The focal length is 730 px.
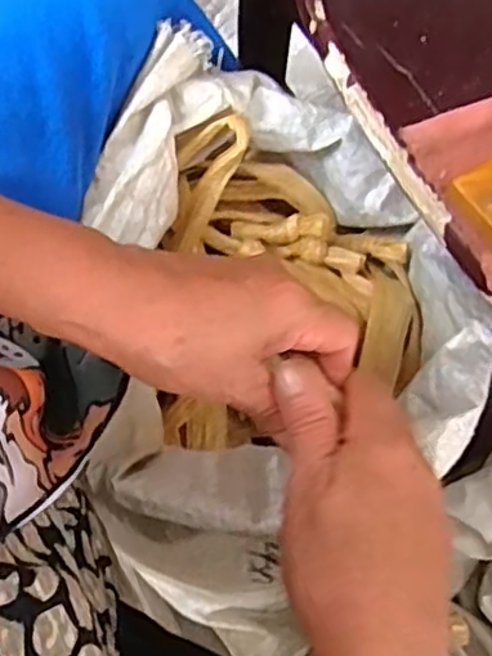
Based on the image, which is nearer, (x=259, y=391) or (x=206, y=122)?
(x=259, y=391)

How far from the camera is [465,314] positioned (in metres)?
0.457

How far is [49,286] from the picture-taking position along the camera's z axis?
27.7 centimetres

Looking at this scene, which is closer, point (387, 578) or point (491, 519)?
point (387, 578)

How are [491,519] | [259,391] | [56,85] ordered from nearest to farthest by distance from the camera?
[259,391]
[56,85]
[491,519]

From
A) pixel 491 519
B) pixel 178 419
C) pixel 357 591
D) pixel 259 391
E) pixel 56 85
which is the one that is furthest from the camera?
pixel 491 519

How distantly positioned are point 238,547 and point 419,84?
1.119ft

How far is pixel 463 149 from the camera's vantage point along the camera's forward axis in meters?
0.440

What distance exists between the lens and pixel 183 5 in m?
0.481

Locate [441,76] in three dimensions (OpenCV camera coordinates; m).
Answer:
(0.126, -0.163, 0.469)

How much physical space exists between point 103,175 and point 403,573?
1.024ft

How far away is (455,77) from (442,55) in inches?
0.85

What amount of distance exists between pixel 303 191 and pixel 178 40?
14.4 centimetres

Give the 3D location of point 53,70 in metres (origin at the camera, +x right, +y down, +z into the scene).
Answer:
(-0.117, -0.156, 0.430)

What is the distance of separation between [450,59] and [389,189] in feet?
0.324

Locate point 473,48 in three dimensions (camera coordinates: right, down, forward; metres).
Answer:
(0.149, -0.184, 0.476)

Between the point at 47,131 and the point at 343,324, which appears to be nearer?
the point at 343,324

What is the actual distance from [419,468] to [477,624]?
1.285ft

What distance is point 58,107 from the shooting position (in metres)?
0.431

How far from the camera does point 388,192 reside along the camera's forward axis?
0.534m

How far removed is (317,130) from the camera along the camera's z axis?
20.51 inches

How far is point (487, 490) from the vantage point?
0.587 meters

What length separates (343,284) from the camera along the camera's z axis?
533mm
